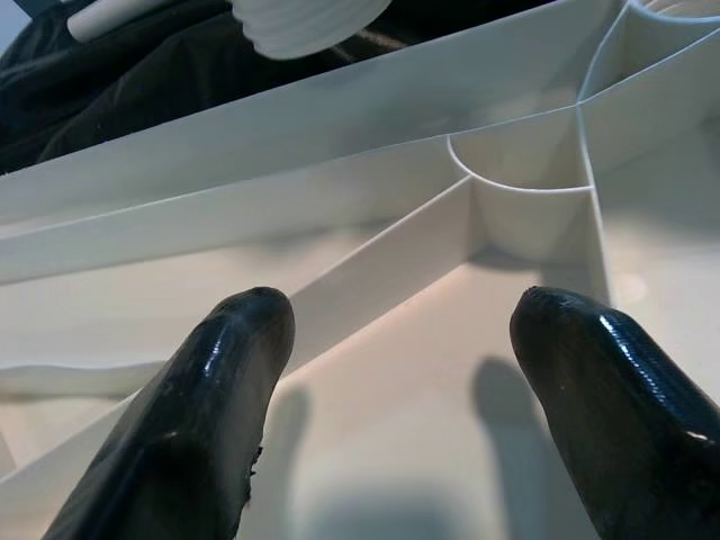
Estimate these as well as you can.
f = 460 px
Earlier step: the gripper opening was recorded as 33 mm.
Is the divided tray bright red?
No, the divided tray is white.
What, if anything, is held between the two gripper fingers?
Nothing is held between the gripper fingers.
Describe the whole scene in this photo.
Two dark, glossy gripper fingers reach over a white tray split into compartments by thin straight and curved walls. Beyond the tray's edge there is black fabric, along with a white rod-like object and a white ribbed object.
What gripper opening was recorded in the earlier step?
The recorded gripper opening was 33 mm.
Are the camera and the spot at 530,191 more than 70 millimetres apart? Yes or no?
yes
